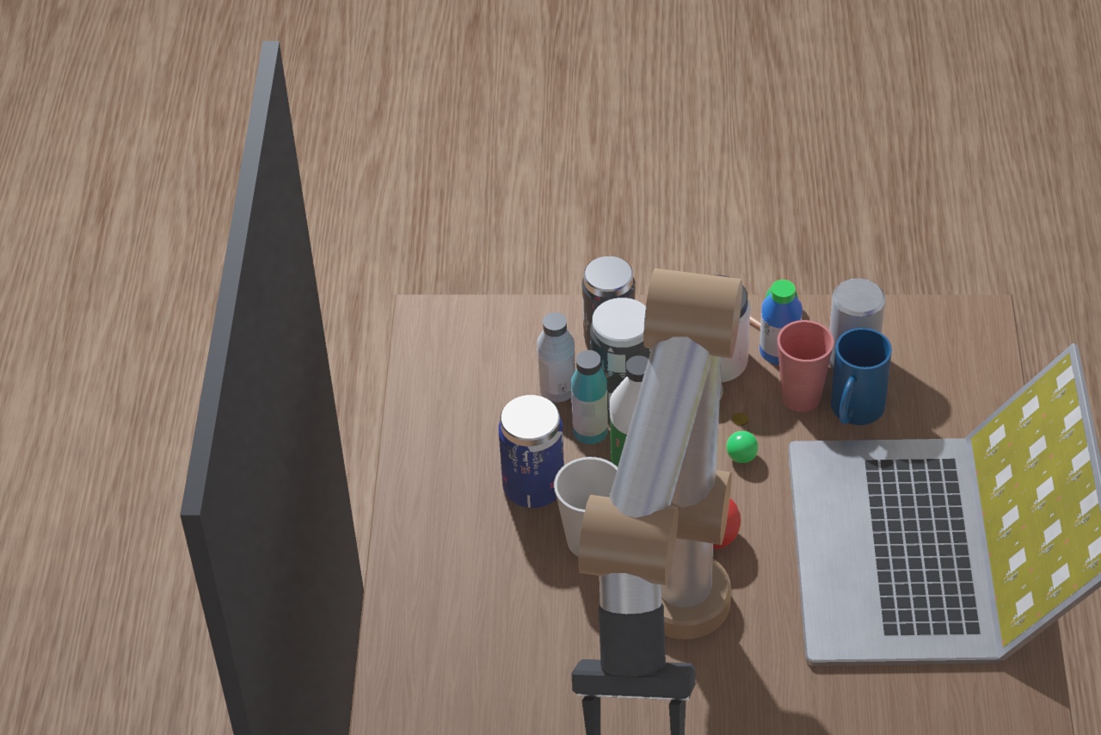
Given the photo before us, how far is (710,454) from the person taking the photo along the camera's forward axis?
2.507m

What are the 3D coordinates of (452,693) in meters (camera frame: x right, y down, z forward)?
(-0.112, 0.375, 2.658)

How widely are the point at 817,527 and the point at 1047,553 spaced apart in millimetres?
287

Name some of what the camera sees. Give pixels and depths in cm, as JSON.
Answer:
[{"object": "laptop", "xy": [950, 532], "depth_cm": 277.5}, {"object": "jar", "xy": [531, 450], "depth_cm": 274.9}]

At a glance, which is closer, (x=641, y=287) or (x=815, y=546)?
(x=815, y=546)

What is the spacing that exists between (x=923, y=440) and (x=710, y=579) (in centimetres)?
37.2

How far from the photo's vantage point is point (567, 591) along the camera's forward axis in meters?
2.749

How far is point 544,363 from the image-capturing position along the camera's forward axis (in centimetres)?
290.1

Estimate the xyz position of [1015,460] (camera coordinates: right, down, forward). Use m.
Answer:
(0.556, 0.111, 2.761)

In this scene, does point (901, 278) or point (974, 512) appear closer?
point (974, 512)

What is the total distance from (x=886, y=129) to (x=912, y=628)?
176.3 cm

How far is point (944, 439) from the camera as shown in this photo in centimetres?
287.2

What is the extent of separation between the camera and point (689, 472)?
8.242ft

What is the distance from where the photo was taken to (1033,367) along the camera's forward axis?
12.680 feet

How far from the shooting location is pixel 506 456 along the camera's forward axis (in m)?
2.778

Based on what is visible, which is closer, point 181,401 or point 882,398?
point 882,398

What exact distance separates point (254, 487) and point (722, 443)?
2.041 feet

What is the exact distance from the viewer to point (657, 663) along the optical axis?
7.884 ft
